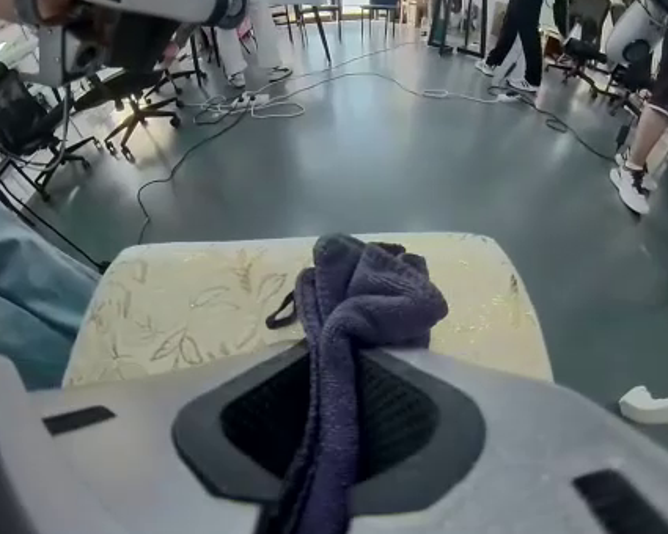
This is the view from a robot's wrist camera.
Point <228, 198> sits 79.7 centimeters from the camera.
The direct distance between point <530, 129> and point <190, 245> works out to 155.1 centimeters.
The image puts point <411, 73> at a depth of 131.6 centimeters.
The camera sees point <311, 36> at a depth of 223.7 centimeters.
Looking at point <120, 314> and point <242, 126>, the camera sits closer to point <120, 314>.
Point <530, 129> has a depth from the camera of 90.9 centimeters.
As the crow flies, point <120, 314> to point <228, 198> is 75.6 centimeters.
